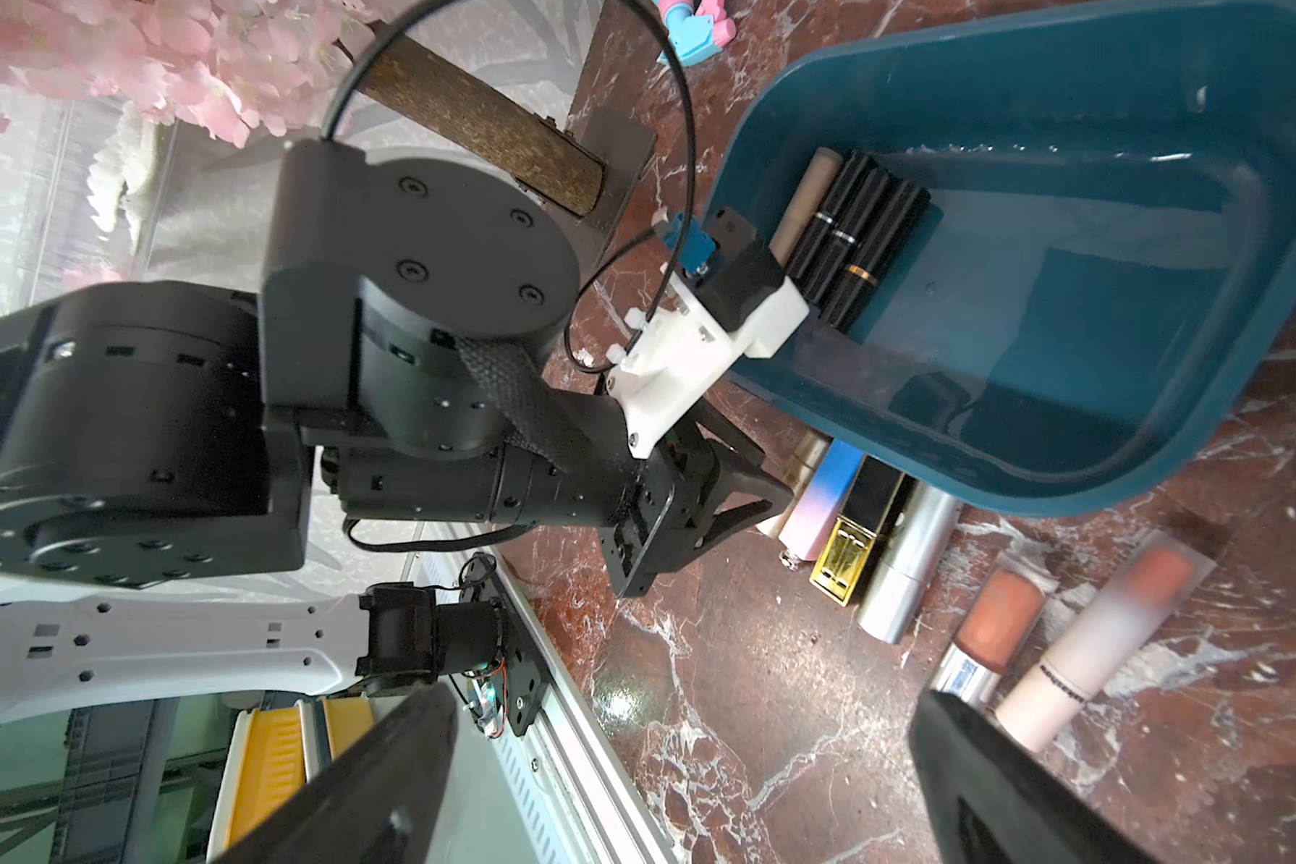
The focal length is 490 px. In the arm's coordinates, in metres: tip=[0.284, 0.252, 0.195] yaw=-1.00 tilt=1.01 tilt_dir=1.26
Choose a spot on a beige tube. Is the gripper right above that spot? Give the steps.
Beige tube: at (1165, 569)
Going straight down, the gripper lands at: (961, 632)
Gap right in the image: about 0.068 m
Gap up in the image: about 0.025 m
Image right, in the arm's axes = (cos(yaw), sin(yaw)) = (cos(-1.00), sin(-1.00)) = (0.540, -0.841)
Image up, in the arm's axes = (-sin(yaw), cos(yaw)) = (0.841, 0.540)
Move = gap right * image right + gap up * image up = 0.068 * (0.540, -0.841) + 0.025 * (0.841, 0.540) = (0.058, -0.044) m
New position = tip + move = (0.284, 0.252) + (0.058, -0.044) = (0.342, 0.208) m
Length of the move = sqrt(0.058^2 + (-0.044)^2) = 0.073 m
Lined up (within 0.02 m)? 0.073 >= 0.02, so no
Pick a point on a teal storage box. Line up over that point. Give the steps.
Teal storage box: at (1140, 147)
Going straight down, the gripper lands at: (961, 632)
Gap right in the image: about 0.088 m
Gap up in the image: about 0.183 m
Image right, in the arm's axes = (cos(yaw), sin(yaw)) = (cos(-1.00), sin(-1.00)) = (0.540, -0.841)
Image up, in the arm's axes = (-sin(yaw), cos(yaw)) = (0.841, 0.540)
Move = gap right * image right + gap up * image up = 0.088 * (0.540, -0.841) + 0.183 * (0.841, 0.540) = (0.201, 0.025) m
New position = tip + move = (0.284, 0.252) + (0.201, 0.025) = (0.485, 0.277) m
Length of the move = sqrt(0.201^2 + 0.025^2) = 0.203 m
Already lined up (within 0.02 m)? 0.203 >= 0.02, so no
